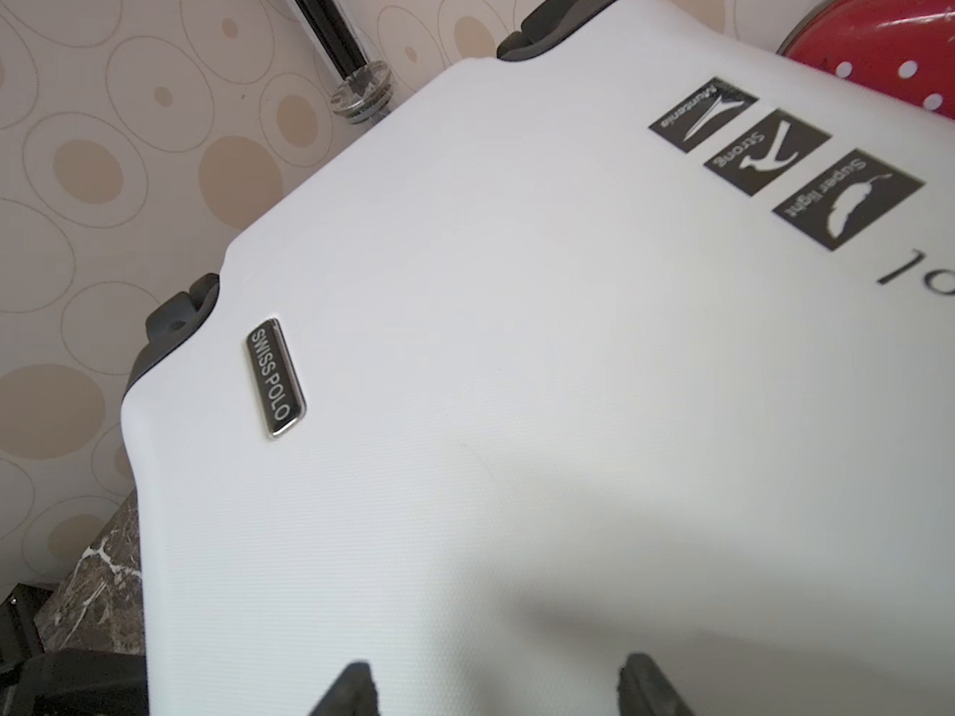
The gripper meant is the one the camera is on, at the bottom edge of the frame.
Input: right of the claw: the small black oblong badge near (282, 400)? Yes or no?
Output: no
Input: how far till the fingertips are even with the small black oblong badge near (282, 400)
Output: ~10.3 cm
